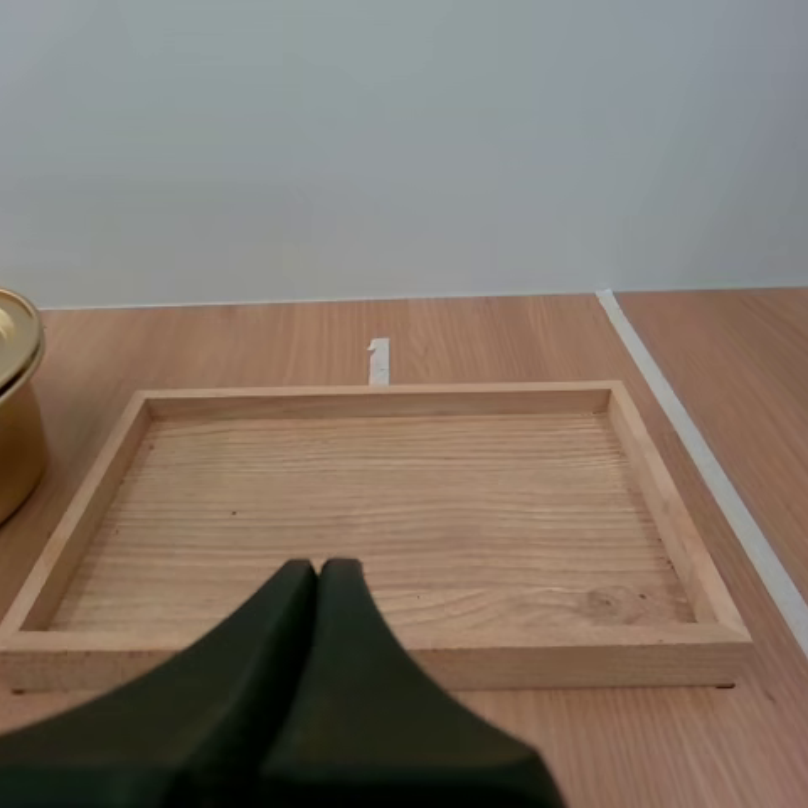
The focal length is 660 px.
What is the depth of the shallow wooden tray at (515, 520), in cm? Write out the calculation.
True span ≈ 25.8 cm
Opposite edges: (47, 544), (695, 532)
Span in pixels = √((695 − 47)² + (544 − 532)²) = 648 px
Depth = focal length × true span / span in pixels = 660 × 25.8 / 648 = 26.3 cm
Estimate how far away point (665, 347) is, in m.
0.415
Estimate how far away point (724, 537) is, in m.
0.284
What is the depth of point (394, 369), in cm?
40.5
